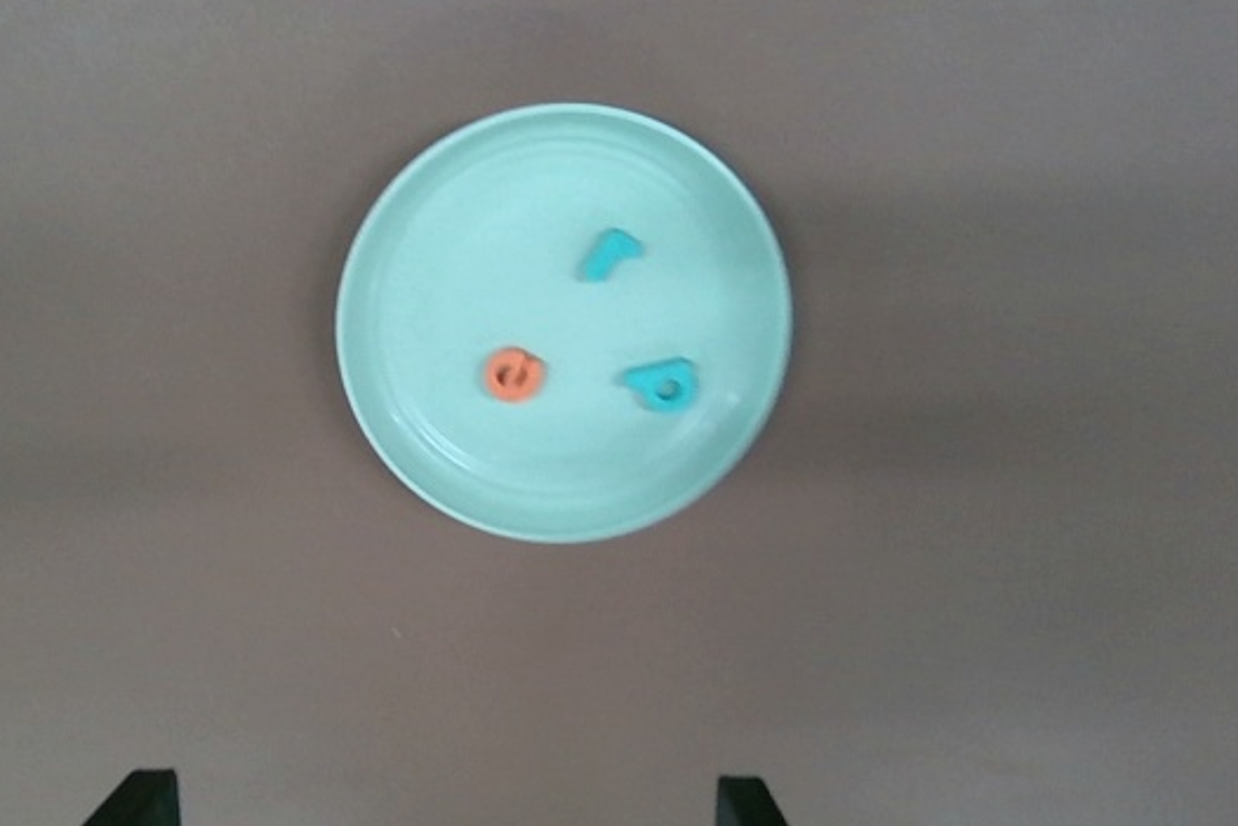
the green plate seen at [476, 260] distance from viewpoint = 41 centimeters
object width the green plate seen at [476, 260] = 20 centimeters
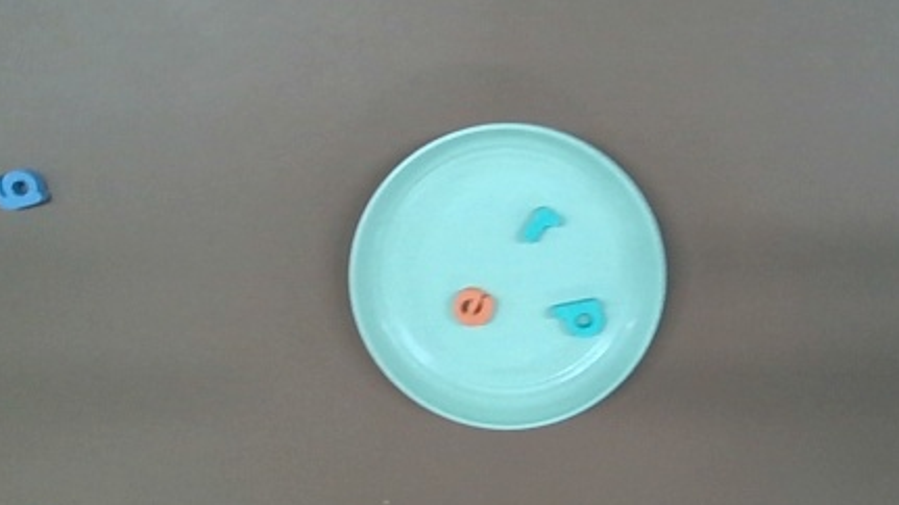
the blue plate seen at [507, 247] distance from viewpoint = 53 centimeters
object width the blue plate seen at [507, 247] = 20 centimeters
